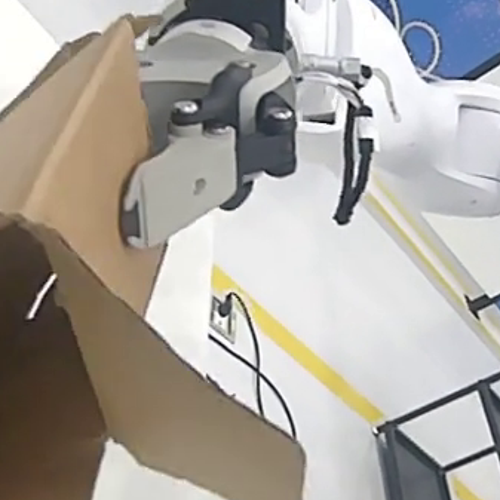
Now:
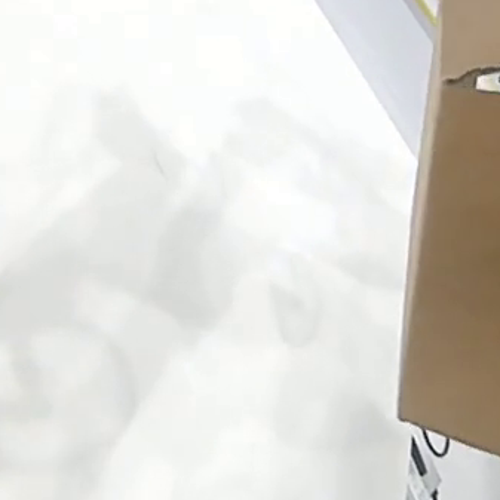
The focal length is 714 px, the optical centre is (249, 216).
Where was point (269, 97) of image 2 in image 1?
hidden
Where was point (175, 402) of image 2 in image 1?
out of view
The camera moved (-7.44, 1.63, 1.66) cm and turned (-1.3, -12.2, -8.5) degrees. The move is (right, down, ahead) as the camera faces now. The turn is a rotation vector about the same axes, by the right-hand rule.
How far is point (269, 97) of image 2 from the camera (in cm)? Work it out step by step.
Same point in image 1: hidden, so can't triangulate
Depth ~ 55.0 cm
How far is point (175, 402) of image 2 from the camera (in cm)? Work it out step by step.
Same point in image 1: out of view, so can't triangulate
Depth ~ 35.9 cm
